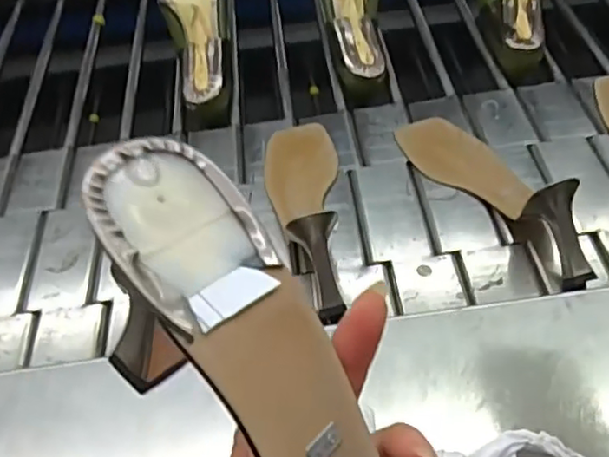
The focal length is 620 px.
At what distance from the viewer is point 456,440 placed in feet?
1.359

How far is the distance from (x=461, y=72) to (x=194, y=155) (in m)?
1.014

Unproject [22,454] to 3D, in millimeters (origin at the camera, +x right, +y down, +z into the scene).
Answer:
(-198, 160, 445)

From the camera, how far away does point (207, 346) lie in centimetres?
16.6

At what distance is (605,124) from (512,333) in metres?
0.328

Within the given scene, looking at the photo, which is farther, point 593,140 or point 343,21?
point 343,21

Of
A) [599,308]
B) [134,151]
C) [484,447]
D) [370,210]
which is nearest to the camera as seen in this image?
[134,151]

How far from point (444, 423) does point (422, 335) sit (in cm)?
7.2

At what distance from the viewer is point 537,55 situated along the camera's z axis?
746 mm

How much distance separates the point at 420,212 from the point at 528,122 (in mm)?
181

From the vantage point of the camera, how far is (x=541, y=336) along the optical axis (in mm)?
462

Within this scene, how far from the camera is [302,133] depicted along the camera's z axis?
2.291 ft

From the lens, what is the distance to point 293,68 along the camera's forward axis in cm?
116.2

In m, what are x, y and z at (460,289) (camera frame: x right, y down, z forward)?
(0.136, 0.053, 0.547)

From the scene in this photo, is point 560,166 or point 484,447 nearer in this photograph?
point 484,447

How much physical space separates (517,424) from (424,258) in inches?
7.35

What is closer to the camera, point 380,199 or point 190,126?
point 380,199

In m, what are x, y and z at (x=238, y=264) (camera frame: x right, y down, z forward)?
(-0.020, 0.011, 0.187)

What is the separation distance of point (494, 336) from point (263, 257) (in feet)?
1.071

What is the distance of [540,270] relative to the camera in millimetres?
558

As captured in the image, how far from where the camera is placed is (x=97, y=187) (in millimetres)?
173

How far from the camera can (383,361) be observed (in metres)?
0.462

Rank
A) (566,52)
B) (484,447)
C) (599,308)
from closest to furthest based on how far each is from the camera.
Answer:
(484,447) < (599,308) < (566,52)
